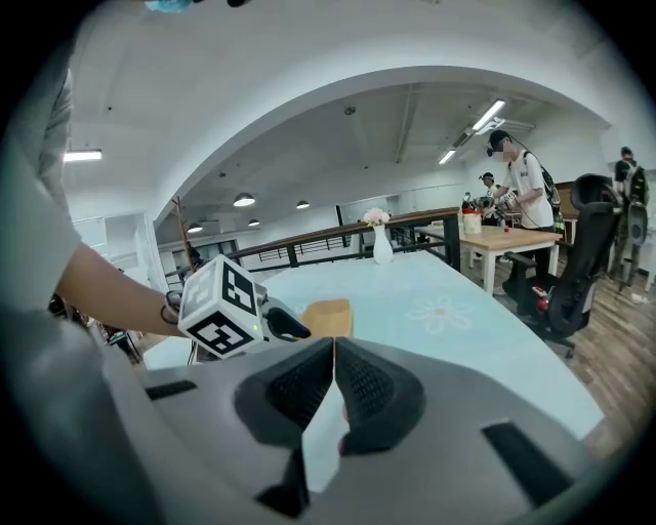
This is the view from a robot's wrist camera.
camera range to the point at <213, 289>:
5 in
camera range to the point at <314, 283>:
28 in
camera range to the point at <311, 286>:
26 in
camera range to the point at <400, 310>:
14 in
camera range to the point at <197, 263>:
50 in
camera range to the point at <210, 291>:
5 in
